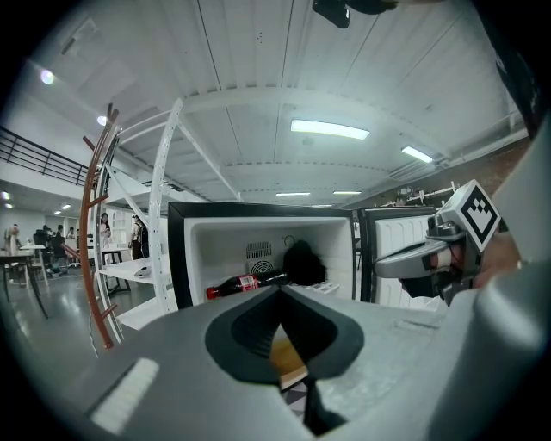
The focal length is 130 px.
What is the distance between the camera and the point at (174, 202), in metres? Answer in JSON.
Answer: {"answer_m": 0.143}
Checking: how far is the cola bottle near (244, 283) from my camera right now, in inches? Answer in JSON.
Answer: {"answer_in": 12.0}
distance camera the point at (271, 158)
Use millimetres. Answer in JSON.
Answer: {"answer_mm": 2868}
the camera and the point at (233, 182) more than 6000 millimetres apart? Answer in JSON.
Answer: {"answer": false}
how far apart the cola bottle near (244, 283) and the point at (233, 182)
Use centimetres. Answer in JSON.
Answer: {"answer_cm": 417.6}
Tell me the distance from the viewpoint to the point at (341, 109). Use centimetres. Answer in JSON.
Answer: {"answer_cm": 143.2}
